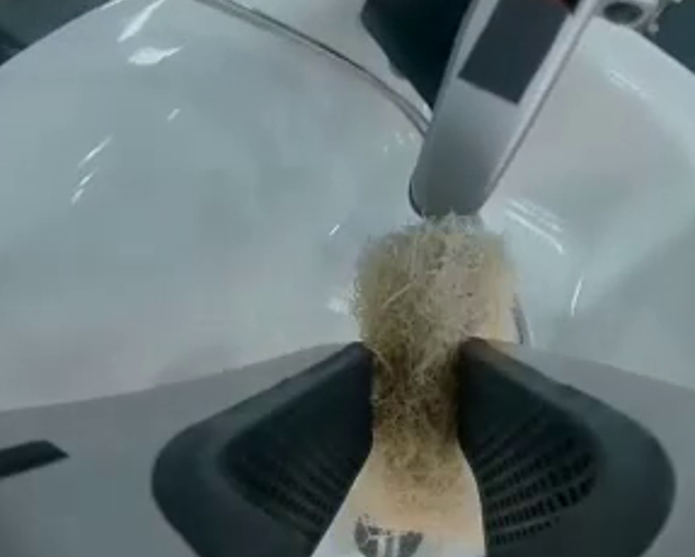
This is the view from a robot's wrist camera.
<question>Estimate depth: the scrubber at x=427, y=301. Measure in meters. Digits only.</question>
<answer>0.103</answer>
<question>At what distance from the camera does the surface at x=642, y=272 appear? Measure in meters. Digits only.</question>
<answer>0.181</answer>
<question>I'm trying to figure out if the surface at x=688, y=163 or the surface at x=420, y=52 is closer to the camera. Which?</question>
<answer>surface at x=420, y=52</answer>
